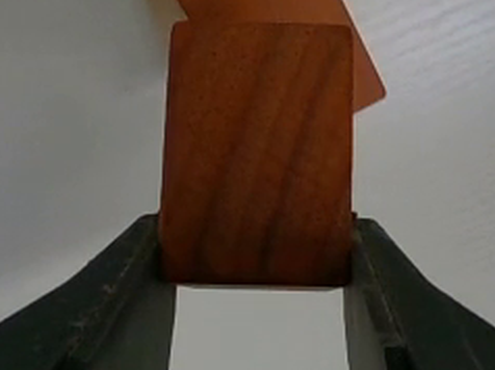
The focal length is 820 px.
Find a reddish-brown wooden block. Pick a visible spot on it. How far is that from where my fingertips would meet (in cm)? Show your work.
Where the fingertips would meet: at (257, 229), depth ≈ 14.9 cm
Reddish-brown wooden block: at (256, 152), depth ≈ 12.6 cm
Ahead = object depth - fingertip depth = 12.6 - 14.9 = -2.3 cm
Right of the fingertips ≈ 0.1 cm
Down from the fingertips ≈ -1.5 cm
Total distance = √(ahead² + right² + down²) = √((-2.3)² + 0.1² + (-1.5)²) = 2.7 cm
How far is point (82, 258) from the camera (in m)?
0.268
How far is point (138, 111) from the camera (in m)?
0.249
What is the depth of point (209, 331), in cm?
29.0
